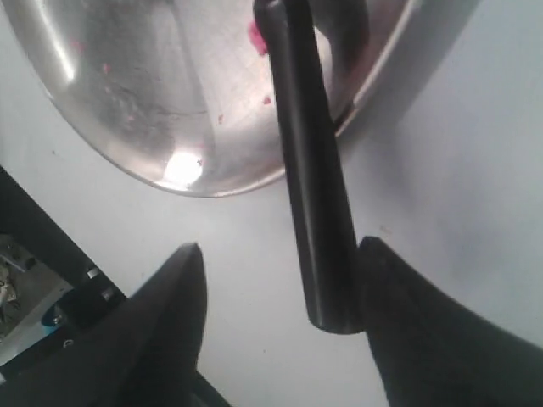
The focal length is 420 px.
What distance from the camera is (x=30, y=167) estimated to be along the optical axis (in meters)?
0.351

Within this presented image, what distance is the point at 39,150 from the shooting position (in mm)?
332

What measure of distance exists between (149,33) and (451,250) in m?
0.171

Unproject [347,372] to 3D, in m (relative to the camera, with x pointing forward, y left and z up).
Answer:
(0.203, -0.037, -0.091)

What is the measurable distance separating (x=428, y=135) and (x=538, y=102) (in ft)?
0.110

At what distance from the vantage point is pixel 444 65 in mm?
139

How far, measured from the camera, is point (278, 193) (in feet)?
0.648

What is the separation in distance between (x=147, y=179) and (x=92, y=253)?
0.446 ft

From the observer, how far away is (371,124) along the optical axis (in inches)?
6.28

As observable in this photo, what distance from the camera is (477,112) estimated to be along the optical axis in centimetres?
13.7

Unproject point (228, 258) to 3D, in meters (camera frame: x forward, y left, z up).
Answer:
(0.232, 0.023, -0.041)

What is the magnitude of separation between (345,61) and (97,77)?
0.159 metres

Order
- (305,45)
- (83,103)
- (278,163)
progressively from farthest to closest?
(83,103) → (278,163) → (305,45)

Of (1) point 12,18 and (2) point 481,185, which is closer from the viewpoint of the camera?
(2) point 481,185

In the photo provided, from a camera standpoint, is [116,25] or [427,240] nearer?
[427,240]

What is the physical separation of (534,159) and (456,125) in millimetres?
25

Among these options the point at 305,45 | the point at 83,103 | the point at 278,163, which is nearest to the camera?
the point at 305,45

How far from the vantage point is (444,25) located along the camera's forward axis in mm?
136

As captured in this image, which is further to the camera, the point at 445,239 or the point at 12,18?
the point at 12,18

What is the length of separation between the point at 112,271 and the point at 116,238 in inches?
1.35

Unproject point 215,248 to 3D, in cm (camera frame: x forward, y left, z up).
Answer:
(23.6, 3.1, -3.6)

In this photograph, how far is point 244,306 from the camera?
9.24 inches

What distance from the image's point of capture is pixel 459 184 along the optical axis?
0.480 feet
